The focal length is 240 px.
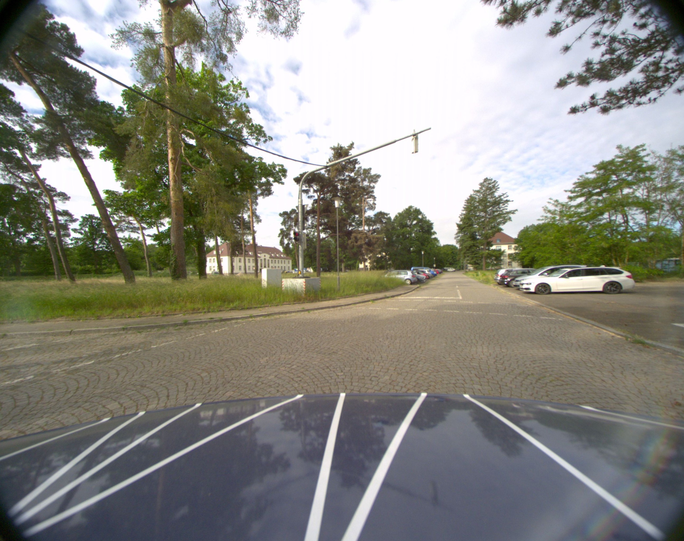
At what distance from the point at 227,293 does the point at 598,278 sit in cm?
1796

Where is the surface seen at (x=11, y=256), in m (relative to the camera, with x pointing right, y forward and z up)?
(-87.97, 63.66, 4.45)

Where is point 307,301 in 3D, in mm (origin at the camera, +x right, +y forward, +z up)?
(-1715, 11367, -1310)

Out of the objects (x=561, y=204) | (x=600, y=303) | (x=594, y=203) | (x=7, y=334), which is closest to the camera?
(x=7, y=334)

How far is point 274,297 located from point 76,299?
6.53 m

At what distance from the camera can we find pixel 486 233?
236 ft

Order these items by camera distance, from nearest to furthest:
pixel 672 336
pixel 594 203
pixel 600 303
pixel 672 336 < pixel 600 303 < pixel 594 203

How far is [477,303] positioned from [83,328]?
15370mm

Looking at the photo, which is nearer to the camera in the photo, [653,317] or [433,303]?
[653,317]

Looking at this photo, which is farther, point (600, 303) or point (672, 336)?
point (600, 303)

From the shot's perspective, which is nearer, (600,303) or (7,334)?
(7,334)

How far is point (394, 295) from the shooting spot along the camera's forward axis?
15434 mm

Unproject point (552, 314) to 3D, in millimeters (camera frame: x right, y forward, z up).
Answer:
(7870, 9039, -1542)

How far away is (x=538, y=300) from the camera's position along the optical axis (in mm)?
12712

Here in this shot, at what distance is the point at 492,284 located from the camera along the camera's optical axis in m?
23.8

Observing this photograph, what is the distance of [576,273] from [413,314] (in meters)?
10.7

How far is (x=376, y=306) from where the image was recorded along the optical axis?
11806 millimetres

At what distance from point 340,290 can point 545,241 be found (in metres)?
21.2

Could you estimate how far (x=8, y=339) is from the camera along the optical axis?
6.34m

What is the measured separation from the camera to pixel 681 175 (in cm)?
1689

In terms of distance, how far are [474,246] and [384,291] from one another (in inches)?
2884

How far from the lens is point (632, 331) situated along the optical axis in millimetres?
6365

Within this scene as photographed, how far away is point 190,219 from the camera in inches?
732
